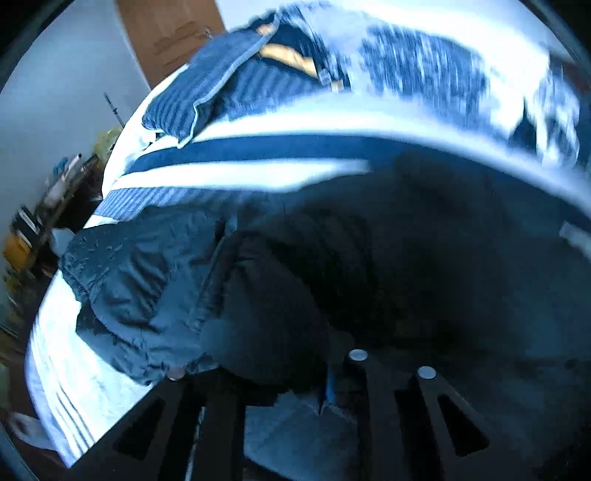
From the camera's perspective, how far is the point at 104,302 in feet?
0.507

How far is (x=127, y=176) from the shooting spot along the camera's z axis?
1.666ft

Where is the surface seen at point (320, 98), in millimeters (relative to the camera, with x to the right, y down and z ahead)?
(60, -374, 453)

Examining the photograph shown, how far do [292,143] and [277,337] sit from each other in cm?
33.1

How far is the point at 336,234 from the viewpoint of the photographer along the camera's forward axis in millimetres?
156

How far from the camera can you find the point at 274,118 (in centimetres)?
42.3

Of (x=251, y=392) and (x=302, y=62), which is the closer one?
(x=251, y=392)

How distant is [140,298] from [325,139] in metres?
0.329

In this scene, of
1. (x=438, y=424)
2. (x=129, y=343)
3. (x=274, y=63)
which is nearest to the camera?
(x=438, y=424)

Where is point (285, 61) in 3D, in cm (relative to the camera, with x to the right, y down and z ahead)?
(-2.7, -49.8, 42.9)

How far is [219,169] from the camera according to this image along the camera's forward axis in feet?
1.125

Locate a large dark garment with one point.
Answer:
(369, 259)

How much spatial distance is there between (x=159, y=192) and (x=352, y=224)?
0.369 m

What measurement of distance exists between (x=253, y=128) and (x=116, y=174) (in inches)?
22.48

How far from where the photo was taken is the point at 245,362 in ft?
0.243

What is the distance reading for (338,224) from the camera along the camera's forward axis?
0.161m

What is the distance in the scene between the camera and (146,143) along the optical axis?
2.030 ft

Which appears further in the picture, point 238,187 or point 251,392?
point 238,187
